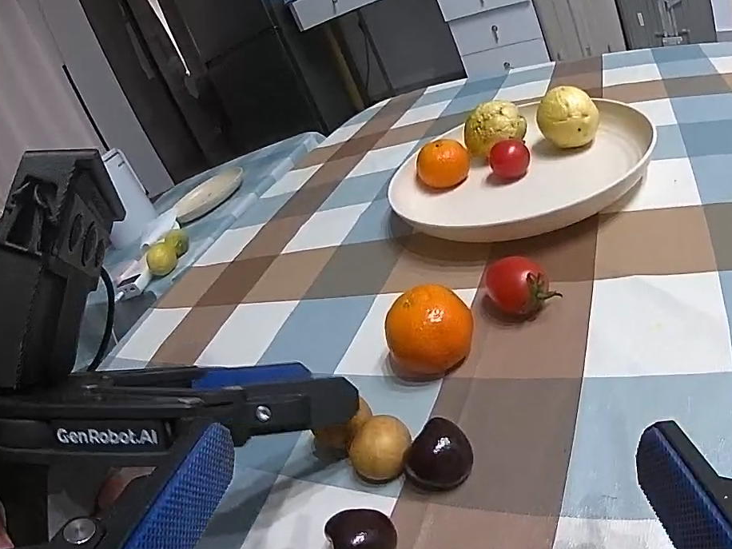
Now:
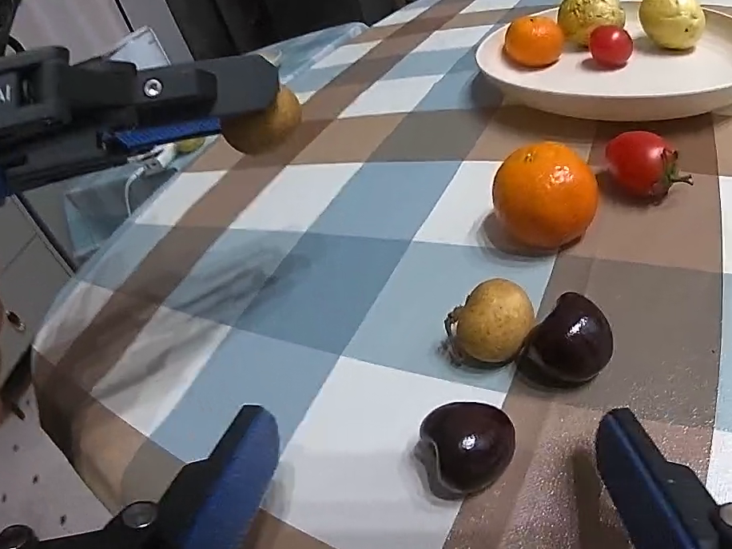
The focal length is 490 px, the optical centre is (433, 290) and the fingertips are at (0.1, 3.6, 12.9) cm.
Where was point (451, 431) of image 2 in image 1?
[345, 531]
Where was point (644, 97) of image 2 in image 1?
[525, 218]
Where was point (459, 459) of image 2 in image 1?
out of view
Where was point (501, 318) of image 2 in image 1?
[376, 447]
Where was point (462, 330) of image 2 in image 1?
[354, 456]
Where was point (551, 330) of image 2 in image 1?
[419, 451]
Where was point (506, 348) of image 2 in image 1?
[384, 468]
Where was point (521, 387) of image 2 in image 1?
[408, 493]
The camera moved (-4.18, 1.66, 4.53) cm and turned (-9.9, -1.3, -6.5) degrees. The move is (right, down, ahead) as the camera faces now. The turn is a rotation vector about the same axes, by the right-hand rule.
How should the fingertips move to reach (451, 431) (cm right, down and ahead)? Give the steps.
In image 1: (345, 531)
Lens distortion: too large to triangulate
Estimated depth ~ 12.4 cm
Right of the camera = (x - centre x) * depth / focal length = (451 - 433) * 12.4 / 490 = 0.5 cm
Down from the camera = (y - centre y) * depth / focal length = (431 - 290) * 12.4 / 490 = 3.6 cm
Offset = (right, down, depth) - fingertips = (0.5, 3.6, 12.4) - (0.1, 3.6, 12.9) = (0.4, 0.0, -0.5) cm
Between the fingers? yes
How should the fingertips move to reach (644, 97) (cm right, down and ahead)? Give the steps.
In image 1: (525, 218)
Lens distortion: too large to triangulate
Estimated depth ~ 21.1 cm
Right of the camera ~ 10.3 cm
Down from the camera ~ -9.4 cm
Offset = (right, down, depth) - fingertips = (10.3, -9.4, 21.1) - (0.1, 3.6, 12.9) = (10.2, -13.0, 8.2) cm
Between the fingers? no
